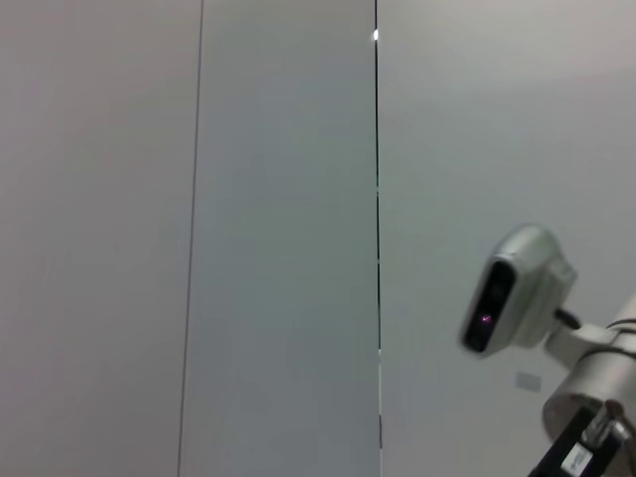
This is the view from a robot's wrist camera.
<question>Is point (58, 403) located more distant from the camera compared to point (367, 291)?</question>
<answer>No.</answer>
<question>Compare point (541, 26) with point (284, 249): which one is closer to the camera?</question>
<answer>Point (284, 249).</answer>
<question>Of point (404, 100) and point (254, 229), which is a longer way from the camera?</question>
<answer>I'd go with point (404, 100).</answer>
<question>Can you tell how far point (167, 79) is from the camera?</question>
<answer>I'd estimate 55.5 cm.</answer>
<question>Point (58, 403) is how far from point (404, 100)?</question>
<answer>They're about 61.2 cm apart.</answer>
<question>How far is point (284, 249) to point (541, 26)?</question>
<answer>~44.4 cm</answer>
